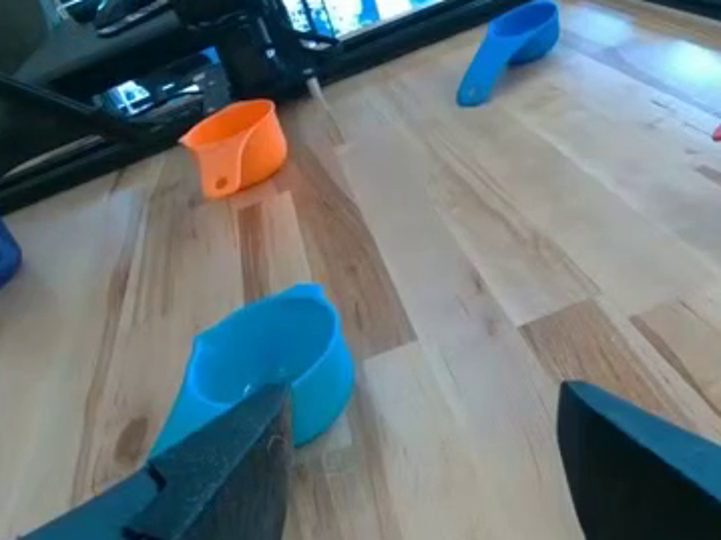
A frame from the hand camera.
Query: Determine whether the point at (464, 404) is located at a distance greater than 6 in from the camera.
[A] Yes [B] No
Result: A
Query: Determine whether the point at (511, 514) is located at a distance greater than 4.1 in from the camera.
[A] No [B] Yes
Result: B
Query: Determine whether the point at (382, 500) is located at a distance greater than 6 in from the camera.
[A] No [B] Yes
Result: B
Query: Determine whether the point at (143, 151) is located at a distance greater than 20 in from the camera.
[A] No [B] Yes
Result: B
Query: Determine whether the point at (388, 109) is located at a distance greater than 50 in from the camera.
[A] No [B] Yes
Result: A
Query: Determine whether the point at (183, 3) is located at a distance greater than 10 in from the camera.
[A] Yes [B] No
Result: A
